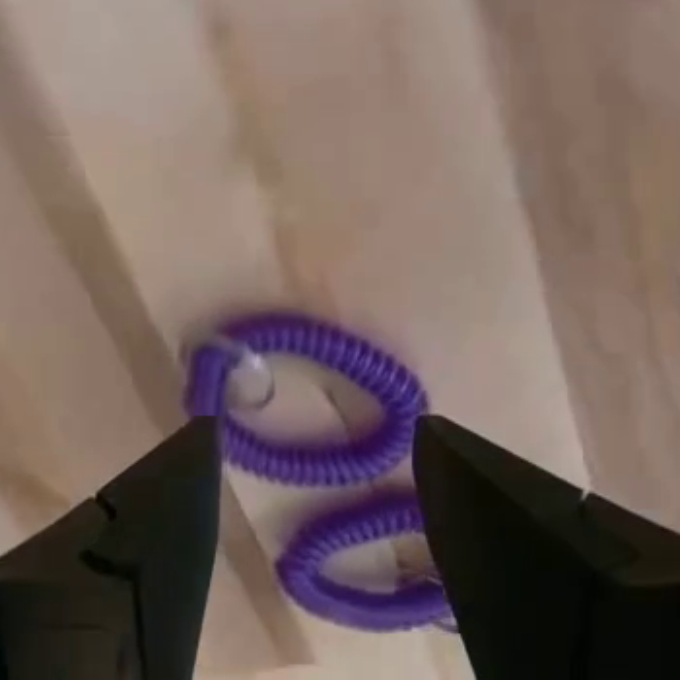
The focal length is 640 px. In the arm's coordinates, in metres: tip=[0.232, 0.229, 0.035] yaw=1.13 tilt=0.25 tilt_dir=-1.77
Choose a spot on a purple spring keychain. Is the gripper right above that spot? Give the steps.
Purple spring keychain: at (271, 333)
Spot straight below the gripper: (349, 349)
Error right in the image: about -0.019 m
Error up in the image: about 0.002 m
Image right, in the arm's axes = (cos(yaw), sin(yaw)) = (cos(1.13), sin(1.13)) = (0.427, 0.904)
Image up, in the arm's axes = (-sin(yaw), cos(yaw)) = (-0.904, 0.427)
Move = error right * image right + error up * image up = -0.019 * (0.427, 0.904) + 0.002 * (-0.904, 0.427) = (-0.010, -0.016) m
New position = tip + move = (0.232, 0.229) + (-0.010, -0.016) = (0.222, 0.213) m
Distance to move = sqrt((-0.010)^2 + (-0.016)^2) = 0.019 m
Lined up (within 0.02 m)? 0.019 < 0.02, so yes
